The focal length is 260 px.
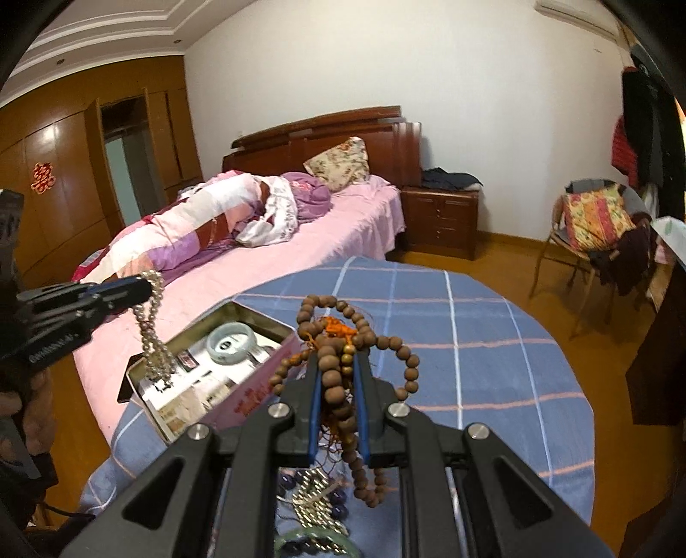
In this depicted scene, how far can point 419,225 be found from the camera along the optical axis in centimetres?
167.3

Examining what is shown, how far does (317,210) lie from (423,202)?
0.742 metres

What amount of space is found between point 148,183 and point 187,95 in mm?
1249

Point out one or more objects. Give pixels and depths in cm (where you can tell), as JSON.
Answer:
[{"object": "open tin", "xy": [257, 389], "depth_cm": 25.8}, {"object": "pale bangle", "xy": [232, 344]}, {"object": "pearl necklace", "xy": [152, 331]}]

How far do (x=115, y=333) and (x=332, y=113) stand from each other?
204.3cm

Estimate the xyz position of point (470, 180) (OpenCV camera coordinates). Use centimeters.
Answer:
(93.7, -78.2, 152.1)

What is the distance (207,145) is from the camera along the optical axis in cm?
256.6

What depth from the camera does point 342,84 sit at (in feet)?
5.369

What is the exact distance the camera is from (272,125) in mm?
2093

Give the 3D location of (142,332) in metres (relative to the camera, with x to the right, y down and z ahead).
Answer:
(-0.153, 0.031, 0.167)

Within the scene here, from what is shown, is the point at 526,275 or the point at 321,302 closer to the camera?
the point at 321,302

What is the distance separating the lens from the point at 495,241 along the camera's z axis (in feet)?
5.904

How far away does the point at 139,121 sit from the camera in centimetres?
191.8

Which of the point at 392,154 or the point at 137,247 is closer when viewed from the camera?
the point at 137,247

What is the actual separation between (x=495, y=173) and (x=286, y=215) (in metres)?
1.560

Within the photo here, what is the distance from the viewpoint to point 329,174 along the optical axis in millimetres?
1673

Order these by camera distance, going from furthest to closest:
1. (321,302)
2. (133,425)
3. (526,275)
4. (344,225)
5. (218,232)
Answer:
(526,275), (344,225), (218,232), (133,425), (321,302)

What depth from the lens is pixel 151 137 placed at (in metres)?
1.995
